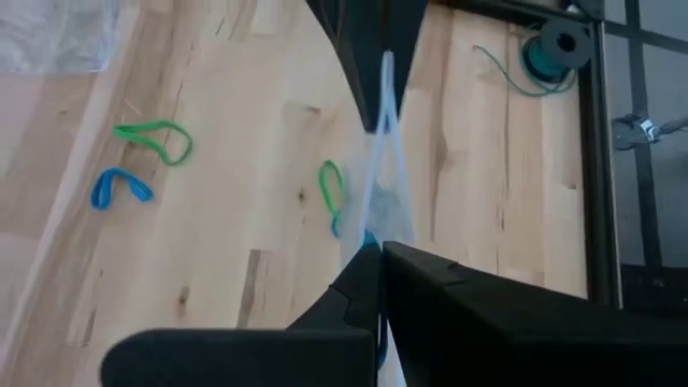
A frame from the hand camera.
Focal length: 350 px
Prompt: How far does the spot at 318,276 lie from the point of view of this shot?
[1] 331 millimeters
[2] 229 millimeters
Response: 1

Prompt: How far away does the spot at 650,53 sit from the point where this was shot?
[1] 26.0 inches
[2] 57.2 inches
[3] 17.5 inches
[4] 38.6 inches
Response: 2

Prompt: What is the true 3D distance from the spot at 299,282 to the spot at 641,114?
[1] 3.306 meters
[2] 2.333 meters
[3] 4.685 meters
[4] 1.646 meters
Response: 4

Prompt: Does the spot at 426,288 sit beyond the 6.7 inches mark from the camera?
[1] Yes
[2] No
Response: 2

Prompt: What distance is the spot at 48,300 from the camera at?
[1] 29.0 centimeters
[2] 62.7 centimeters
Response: 1

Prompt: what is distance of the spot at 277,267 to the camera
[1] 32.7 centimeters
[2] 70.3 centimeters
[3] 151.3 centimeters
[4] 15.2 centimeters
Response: 1

